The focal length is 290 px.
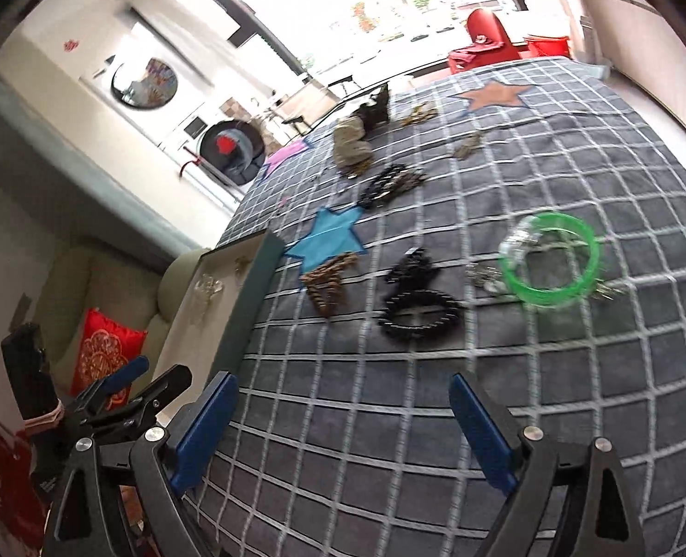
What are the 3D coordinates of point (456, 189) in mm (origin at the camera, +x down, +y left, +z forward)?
(-91, -113, 260)

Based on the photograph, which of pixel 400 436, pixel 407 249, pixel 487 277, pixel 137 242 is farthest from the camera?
pixel 137 242

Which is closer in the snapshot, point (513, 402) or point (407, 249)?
point (513, 402)

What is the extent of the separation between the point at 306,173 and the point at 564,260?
0.432 meters

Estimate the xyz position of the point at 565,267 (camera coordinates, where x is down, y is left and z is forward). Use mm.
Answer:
(-11, -159, 158)

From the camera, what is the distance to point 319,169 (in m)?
0.464

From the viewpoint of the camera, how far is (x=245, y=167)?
1.798 meters

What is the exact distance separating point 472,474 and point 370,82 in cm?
235.1

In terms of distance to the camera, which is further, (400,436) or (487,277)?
(487,277)

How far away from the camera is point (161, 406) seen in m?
0.147

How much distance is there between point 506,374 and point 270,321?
243 millimetres

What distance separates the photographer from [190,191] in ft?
3.939

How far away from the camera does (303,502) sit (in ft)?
0.553

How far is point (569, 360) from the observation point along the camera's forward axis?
0.420 ft

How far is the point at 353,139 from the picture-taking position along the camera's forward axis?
0.383 m

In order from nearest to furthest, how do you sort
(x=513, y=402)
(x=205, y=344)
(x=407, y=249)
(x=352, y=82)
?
1. (x=513, y=402)
2. (x=407, y=249)
3. (x=205, y=344)
4. (x=352, y=82)

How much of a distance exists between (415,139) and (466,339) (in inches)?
11.54

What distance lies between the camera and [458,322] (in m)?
0.188

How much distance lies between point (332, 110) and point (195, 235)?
1.160 meters

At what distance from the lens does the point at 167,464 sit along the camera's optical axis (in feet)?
0.188

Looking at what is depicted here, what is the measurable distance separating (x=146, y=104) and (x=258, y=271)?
5.842ft

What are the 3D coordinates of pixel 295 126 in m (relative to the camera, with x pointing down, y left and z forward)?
(-0.901, 0.277, 1.494)

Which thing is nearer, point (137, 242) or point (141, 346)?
point (141, 346)
